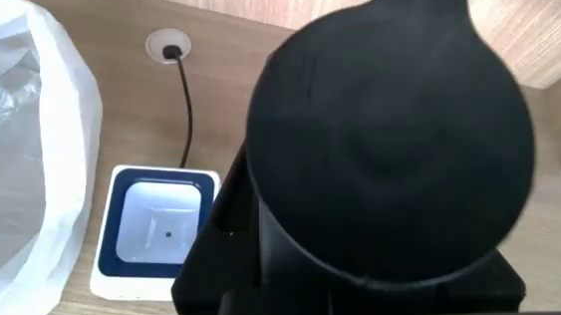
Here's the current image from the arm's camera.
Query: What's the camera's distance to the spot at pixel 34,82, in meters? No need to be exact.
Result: It's 0.37 meters away.
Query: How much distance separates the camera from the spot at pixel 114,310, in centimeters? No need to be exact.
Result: Roughly 34 centimeters.
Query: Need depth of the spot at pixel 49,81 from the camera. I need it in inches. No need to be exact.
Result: I'd say 13 inches.
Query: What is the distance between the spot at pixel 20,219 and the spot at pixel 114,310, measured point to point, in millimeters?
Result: About 126 millimeters, straight-line.
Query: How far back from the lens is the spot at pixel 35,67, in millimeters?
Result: Roughly 373 millimeters.
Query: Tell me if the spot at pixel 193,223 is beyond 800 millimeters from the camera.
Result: nope
